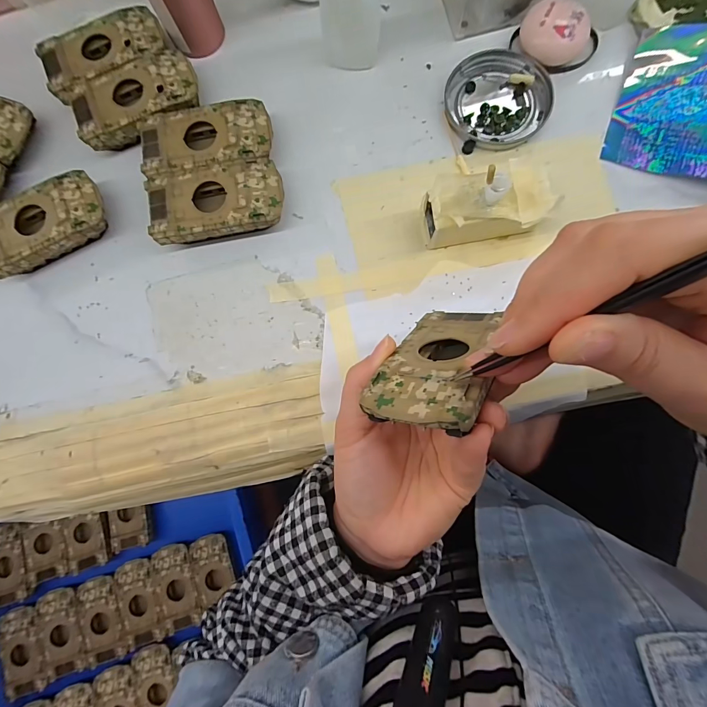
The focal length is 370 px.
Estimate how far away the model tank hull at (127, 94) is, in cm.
29.0
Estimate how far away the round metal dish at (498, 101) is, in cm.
28.3
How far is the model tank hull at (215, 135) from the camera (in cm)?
28.2
